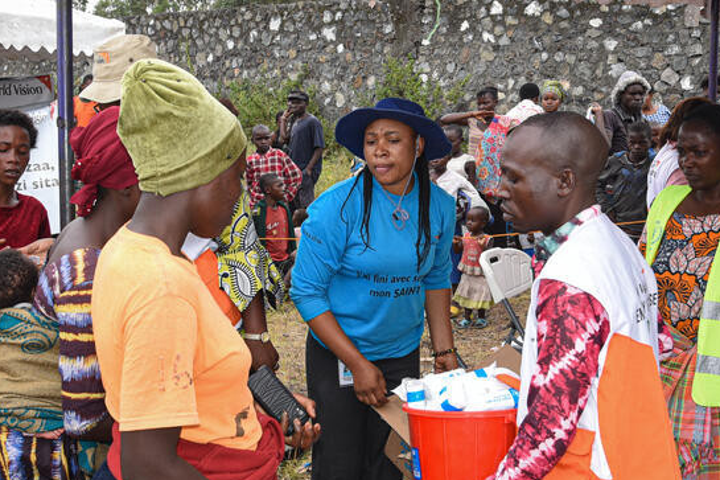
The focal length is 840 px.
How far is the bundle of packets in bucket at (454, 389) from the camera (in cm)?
229.9
